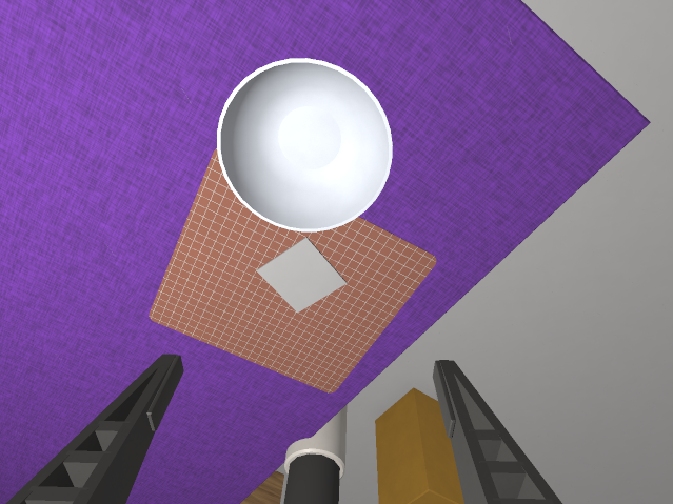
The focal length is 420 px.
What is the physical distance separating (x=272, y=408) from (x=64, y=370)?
28.3 centimetres

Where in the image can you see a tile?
[301, 275]

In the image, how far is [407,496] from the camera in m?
1.528

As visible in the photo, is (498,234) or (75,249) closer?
(498,234)

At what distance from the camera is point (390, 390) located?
6.141 feet

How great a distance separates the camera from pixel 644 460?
2.034 m

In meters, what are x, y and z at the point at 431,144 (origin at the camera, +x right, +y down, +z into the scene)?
(0.089, -0.100, 0.395)

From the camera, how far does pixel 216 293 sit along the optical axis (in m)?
0.490

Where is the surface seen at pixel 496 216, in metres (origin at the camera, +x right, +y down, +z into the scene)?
(0.163, -0.036, 0.429)

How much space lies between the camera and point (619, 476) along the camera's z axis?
2103 mm

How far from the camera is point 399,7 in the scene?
34.1 centimetres

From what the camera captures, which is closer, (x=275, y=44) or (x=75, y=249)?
(x=275, y=44)

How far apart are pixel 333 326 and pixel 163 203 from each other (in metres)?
0.235

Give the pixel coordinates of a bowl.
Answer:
(304, 144)

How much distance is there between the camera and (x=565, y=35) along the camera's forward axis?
1156 mm

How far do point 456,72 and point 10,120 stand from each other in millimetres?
416

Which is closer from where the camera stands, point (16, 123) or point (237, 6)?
point (237, 6)

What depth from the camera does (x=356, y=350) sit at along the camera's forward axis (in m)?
0.526

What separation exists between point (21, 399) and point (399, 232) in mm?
585
